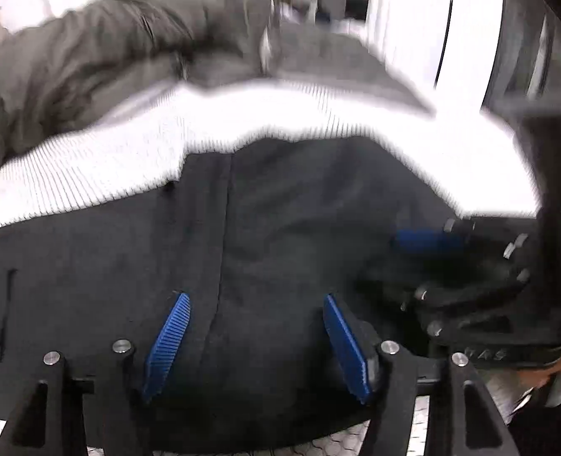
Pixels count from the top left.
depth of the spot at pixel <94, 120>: 42.0 cm
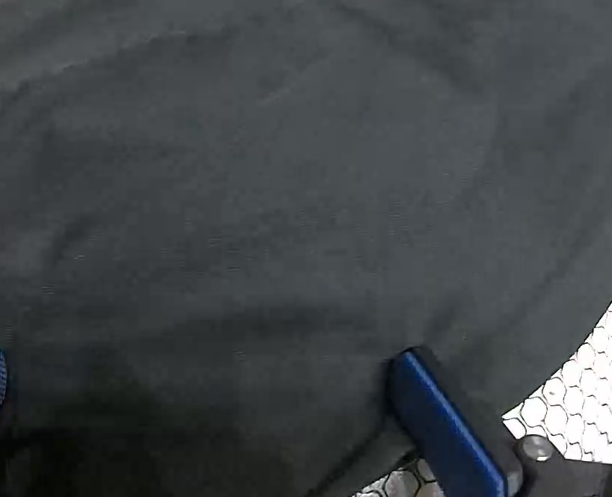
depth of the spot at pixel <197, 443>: 11.4 cm
